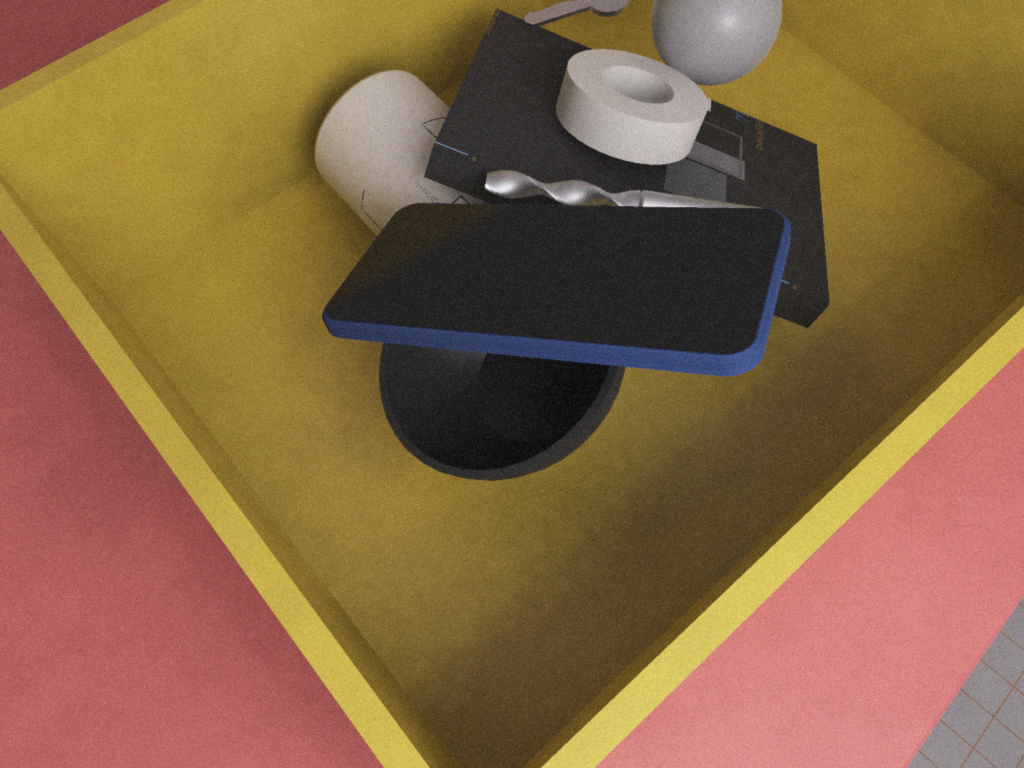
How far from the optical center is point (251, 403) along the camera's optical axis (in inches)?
14.47

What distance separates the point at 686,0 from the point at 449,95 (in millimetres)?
150

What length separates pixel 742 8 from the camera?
1.095ft

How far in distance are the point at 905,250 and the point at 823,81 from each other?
11.4 centimetres

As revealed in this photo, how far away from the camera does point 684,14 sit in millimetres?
340

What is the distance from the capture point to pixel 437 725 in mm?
313

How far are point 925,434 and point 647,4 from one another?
336 mm

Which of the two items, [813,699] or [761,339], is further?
[813,699]

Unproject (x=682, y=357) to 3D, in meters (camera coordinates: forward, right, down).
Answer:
(0.224, 0.047, -0.007)

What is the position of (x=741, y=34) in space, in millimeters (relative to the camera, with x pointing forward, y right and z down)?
(338, 96, -146)

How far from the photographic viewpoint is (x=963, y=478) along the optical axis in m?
0.36

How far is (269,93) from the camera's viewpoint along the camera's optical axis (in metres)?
0.36

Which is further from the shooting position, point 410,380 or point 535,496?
point 535,496

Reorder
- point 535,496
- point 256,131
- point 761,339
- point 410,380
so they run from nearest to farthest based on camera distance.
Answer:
1. point 761,339
2. point 410,380
3. point 535,496
4. point 256,131

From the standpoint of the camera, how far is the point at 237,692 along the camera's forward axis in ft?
1.05

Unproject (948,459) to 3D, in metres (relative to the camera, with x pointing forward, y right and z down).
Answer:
(0.362, 0.195, 0.034)

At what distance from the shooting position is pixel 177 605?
0.33 metres

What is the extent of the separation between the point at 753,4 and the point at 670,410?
17.5 cm

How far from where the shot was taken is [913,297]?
0.39 meters

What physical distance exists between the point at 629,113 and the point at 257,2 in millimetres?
156

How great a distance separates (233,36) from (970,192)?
14.35 inches

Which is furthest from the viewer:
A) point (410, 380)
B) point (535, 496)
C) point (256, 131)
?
point (256, 131)
